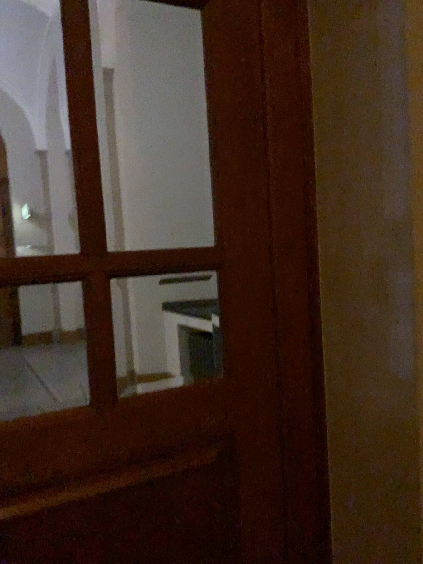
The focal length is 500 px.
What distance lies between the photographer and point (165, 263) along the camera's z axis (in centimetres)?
124

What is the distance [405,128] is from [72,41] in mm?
825

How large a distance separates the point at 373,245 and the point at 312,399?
512 mm

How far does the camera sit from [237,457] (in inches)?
55.7

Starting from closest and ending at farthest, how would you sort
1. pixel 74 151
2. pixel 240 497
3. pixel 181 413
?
1. pixel 74 151
2. pixel 181 413
3. pixel 240 497

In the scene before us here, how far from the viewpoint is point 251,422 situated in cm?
142

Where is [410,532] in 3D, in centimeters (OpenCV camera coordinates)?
(49, 62, 123)

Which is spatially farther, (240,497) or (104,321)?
(240,497)

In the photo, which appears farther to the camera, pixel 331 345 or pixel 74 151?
pixel 331 345

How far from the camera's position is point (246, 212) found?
1.40 metres

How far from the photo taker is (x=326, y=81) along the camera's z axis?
1.37 metres

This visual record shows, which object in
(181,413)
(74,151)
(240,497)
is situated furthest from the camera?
(240,497)

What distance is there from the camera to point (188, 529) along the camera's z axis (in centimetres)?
135

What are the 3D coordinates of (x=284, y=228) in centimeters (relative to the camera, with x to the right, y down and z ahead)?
(21, -15, 144)

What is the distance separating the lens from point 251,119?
1.40 metres

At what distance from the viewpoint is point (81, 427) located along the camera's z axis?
121 centimetres

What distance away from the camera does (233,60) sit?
1.36 metres

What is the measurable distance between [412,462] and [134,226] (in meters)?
4.07

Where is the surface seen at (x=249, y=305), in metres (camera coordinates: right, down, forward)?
(0.11, 0.07, 1.41)

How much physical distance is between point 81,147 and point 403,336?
2.95 feet

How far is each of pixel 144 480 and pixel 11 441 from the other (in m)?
0.36

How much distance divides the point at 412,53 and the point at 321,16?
344 mm

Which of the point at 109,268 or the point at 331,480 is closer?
the point at 109,268
